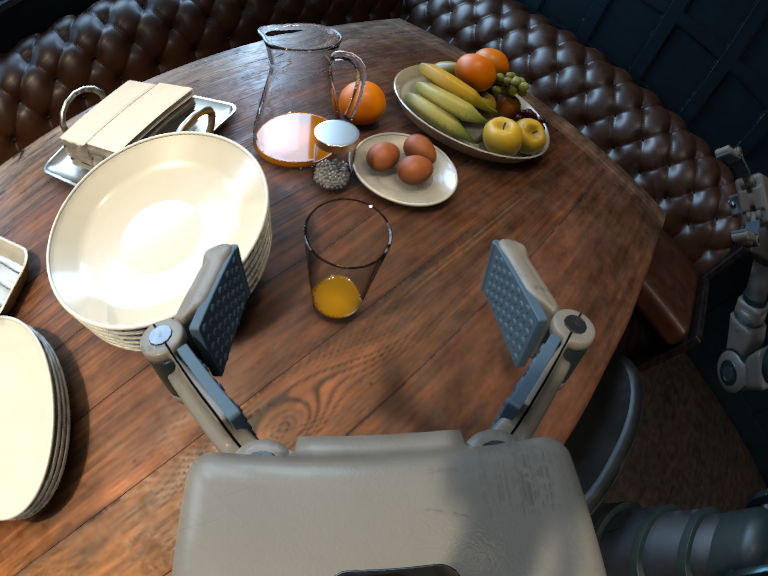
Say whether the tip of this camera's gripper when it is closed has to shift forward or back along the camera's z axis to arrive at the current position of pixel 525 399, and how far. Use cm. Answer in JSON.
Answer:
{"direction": "back", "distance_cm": 5.8}

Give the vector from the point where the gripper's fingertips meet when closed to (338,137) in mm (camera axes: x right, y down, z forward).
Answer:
(-47, -169, 254)

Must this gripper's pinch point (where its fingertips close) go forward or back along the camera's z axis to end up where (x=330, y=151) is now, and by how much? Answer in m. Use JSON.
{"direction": "forward", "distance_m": 0.253}

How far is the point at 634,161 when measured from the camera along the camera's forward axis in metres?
1.05

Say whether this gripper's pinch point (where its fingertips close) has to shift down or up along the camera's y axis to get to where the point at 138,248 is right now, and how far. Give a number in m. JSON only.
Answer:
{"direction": "up", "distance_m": 0.031}

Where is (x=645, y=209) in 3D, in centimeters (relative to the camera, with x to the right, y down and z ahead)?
(59.3, -17.8, 63.4)

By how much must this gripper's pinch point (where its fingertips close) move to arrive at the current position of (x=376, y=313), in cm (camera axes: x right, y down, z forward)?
(-0.1, 3.7, 24.7)

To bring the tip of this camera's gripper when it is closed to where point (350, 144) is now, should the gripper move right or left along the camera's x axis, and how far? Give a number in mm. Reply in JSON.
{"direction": "left", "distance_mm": 32}

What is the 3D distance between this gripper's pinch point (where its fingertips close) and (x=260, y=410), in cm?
24.1

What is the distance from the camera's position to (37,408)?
0.692 feet

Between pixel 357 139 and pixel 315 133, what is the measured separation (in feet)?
0.17

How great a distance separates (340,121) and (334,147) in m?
0.05

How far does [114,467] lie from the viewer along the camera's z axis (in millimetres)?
243

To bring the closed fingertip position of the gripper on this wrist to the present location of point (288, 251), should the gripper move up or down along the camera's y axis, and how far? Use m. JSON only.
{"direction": "up", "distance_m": 0.033}

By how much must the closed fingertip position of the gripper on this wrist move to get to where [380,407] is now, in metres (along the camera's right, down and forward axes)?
(0.003, 0.127, 0.198)

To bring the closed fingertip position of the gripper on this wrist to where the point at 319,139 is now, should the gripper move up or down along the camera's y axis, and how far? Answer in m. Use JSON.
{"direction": "up", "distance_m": 0.164}

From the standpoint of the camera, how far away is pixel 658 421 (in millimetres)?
1230

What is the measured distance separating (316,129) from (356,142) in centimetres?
5.2

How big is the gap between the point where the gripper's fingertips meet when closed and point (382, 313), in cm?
25.2

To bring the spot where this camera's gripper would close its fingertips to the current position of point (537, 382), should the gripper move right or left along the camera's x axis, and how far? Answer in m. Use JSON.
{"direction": "right", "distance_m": 0.046}
